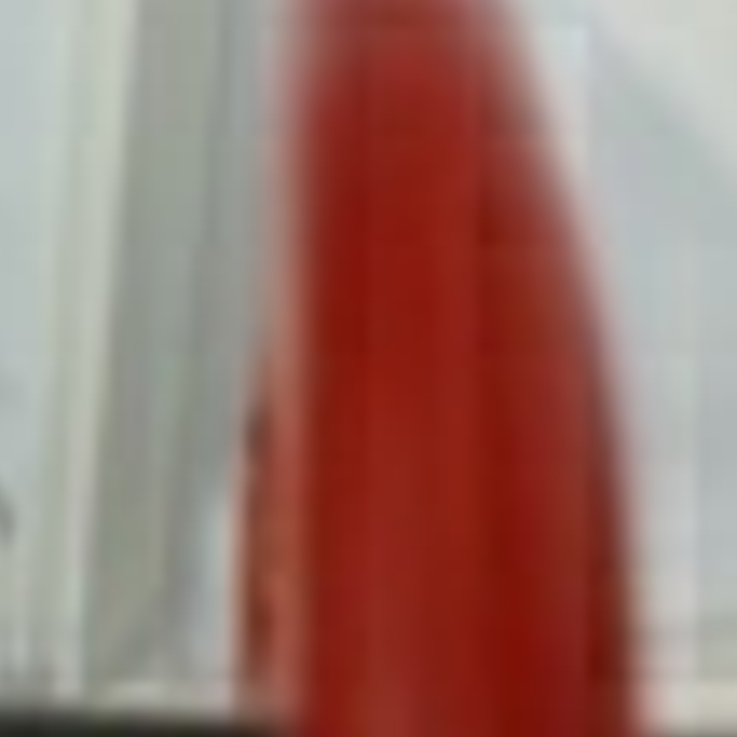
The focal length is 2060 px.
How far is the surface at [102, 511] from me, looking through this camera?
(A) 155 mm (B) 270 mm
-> (A) 155 mm
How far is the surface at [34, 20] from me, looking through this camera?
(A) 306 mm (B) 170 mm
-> (B) 170 mm
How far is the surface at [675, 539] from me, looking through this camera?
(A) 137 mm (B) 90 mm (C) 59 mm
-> (A) 137 mm
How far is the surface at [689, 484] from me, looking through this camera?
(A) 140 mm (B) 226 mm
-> (A) 140 mm
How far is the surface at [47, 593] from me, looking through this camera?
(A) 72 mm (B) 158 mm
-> (B) 158 mm
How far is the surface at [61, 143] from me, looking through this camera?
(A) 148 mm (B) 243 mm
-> (A) 148 mm
